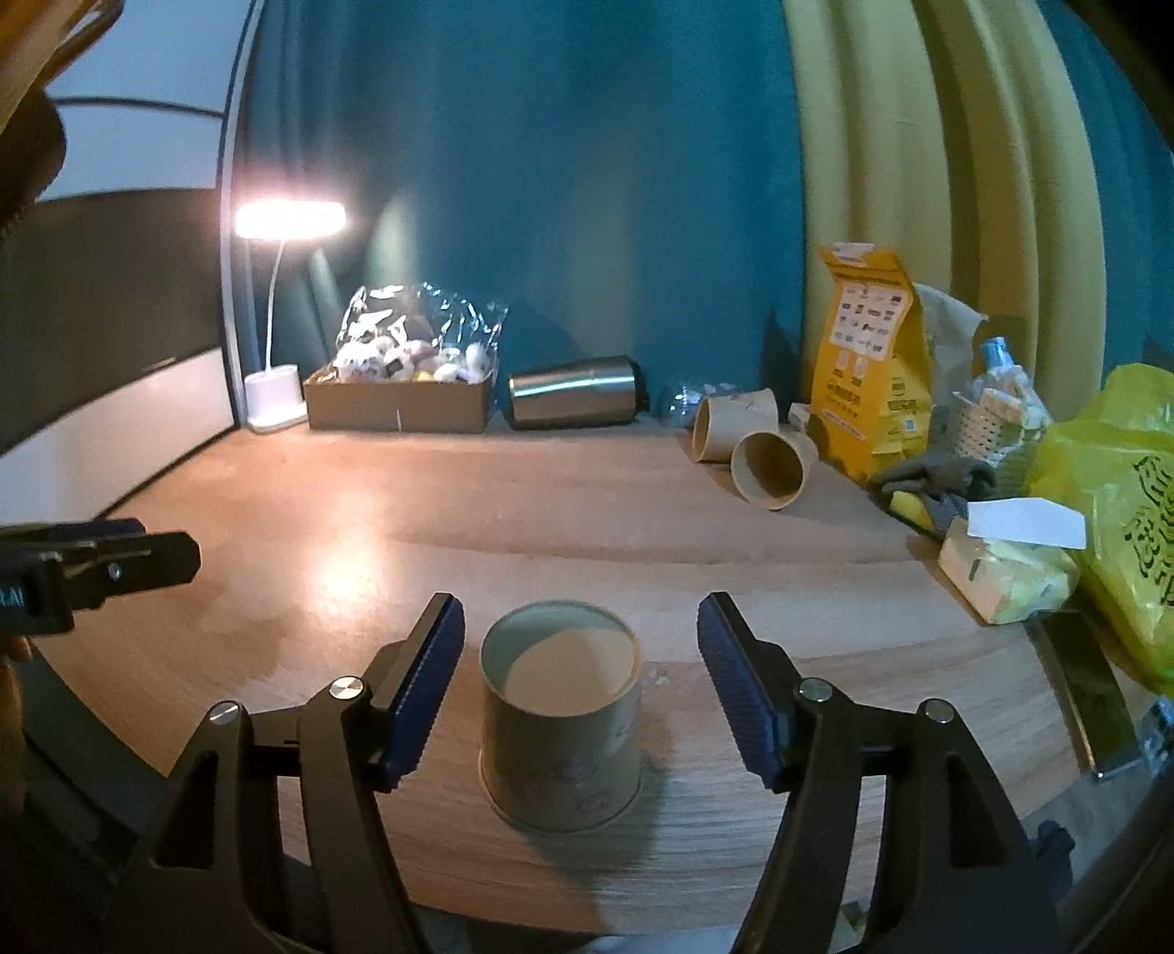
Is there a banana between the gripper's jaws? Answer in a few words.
No, a cup is there.
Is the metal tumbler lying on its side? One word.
Yes
Camera-wise, the lit desk lamp @ 290,221 or the paper cup @ 562,709, which is closer?
The paper cup.
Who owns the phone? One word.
Unknown
Check whether the width of the steel flask @ 573,390 is under 4cm. Write 1 for yes and 0 for no.
0
Distance, the wooden worktop @ 441,529 to the lit desk lamp @ 290,221?
45.6cm.
